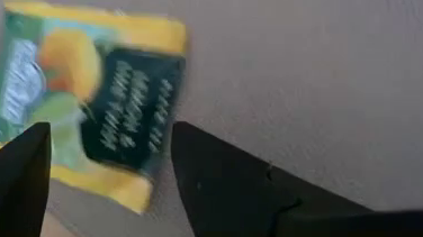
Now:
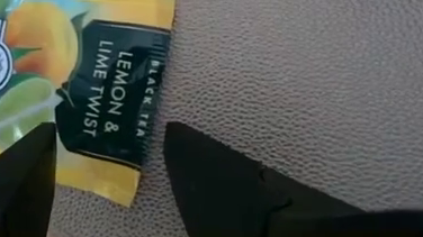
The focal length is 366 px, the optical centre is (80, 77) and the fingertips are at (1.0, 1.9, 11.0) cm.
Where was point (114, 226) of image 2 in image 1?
[127, 229]
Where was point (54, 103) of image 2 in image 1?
[79, 119]
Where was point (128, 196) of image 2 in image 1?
[141, 203]
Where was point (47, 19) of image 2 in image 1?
[76, 43]
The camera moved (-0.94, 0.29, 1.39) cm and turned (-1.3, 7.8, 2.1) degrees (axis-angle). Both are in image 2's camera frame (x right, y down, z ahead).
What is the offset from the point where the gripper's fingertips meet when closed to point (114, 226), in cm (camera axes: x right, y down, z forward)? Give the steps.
In image 1: (127, 229)
Lens distortion: small
With the camera's turn undone = (127, 229) rotated by (1.3, -7.8, -2.1) degrees = (82, 217)
Disparity in x = 82 − 114 = -32 px
Pixels from centre = 82 − 80 = 2 px
Depth = (focal length × move right − pixels from centre × move ahead) ÷ disparity = (366 × (-0.94) − 2 × 1.39) ÷ (-32) = (-344.04 − 2.78) ÷ (-32) = -346.82 ÷ (-32) = 10.8 cm
Right of the camera = (x − centre x) × depth ÷ focal length = (114 − 80) × 10.8 ÷ 366 = 1.0 cm
Down from the camera = (y − centre y) × depth ÷ focal length = (226 − 77) × 10.8 ÷ 366 = 4.4 cm
Offset = (right, down, depth) − fingertips = (1.0, 4.4, 10.8) − (1.0, 1.9, 11.0) = (0.0, 2.5, -0.2) cm
Is that point where the fingertips would close? no
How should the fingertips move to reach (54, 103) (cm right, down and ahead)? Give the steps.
In image 1: (79, 119)
Lens distortion: small
With the camera's turn undone = (79, 119) rotated by (1.3, -7.8, -2.1) degrees = (30, 112)
Disparity in x = 30 − 54 = -24 px
Pixels from centre = 30 − 80 = -50 px
Depth = (focal length × move right − pixels from centre × move ahead) ÷ disparity = (366 × (-0.94) − (-50) × 1.39) ÷ (-24) = (-344.04 − (-69.5)) ÷ (-24) = -274.54 ÷ (-24) = 11.4 cm
Right of the camera = (x − centre x) × depth ÷ focal length = (54 − 80) × 11.4 ÷ 366 = -0.8 cm
Down from the camera = (y − centre y) × depth ÷ focal length = (103 − 77) × 11.4 ÷ 366 = 0.8 cm
Offset = (right, down, depth) − fingertips = (-0.8, 0.8, 11.4) − (1.0, 1.9, 11.0) = (-1.8, -1.1, 0.4) cm
Is that point where the fingertips would close? maybe
